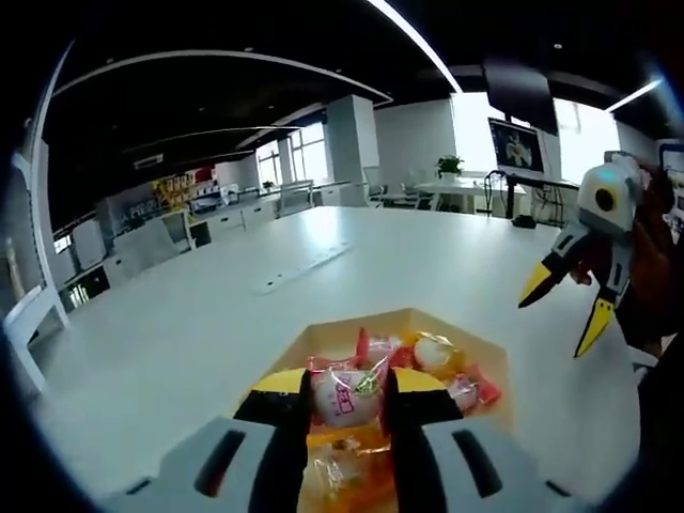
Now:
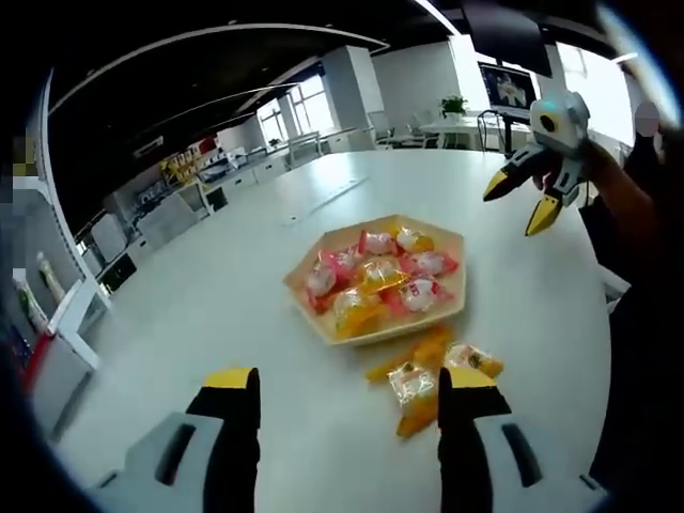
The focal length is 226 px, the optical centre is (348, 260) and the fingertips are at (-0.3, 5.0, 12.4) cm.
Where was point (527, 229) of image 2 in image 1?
[578, 349]
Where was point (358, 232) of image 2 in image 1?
[355, 330]
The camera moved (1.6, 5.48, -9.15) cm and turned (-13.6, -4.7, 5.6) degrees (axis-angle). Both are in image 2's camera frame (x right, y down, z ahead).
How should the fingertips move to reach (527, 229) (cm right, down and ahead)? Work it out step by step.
Match in image 1: (578, 349)
Lens distortion: too large to triangulate
Depth by eye ~ 18.6 cm
Right of the camera ~ 19.3 cm
Down from the camera ~ -3.4 cm
Offset = (right, down, depth) - fingertips = (19.3, -3.4, 18.6) - (-0.3, 5.0, 12.4) = (19.6, -8.4, 6.2) cm
Would closing now pinch that exact spot? no
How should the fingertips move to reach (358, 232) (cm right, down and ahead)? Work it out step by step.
Match in image 1: (355, 330)
Lens distortion: small
Without the rotation = (355, 330) rotated by (13.6, 4.7, -5.6) degrees = (377, 273)
Disparity in y = 273 - 232 = 41 px
Pixels from centre = 273 - 260 = 13 px
Depth = (focal length * move down - pixels from centre * move ahead) / disparity = (226 * 5.48 - 13 * (-9.15)) / 41 = (1238.48 - (-118.95)) / 41 = 1357.43 / 41 = 33.1 cm
Right of the camera = (x - centre x) * depth / focal length = (358 - 348) * 33.1 / 226 = 1.5 cm
Down from the camera = (y - centre y) * depth / focal length = (232 - 260) * 33.1 / 226 = -4.1 cm
Offset = (right, down, depth) - fingertips = (1.5, -4.1, 33.1) - (-0.3, 5.0, 12.4) = (1.8, -9.1, 20.7) cm
Would closing now pinch that exact spot? no
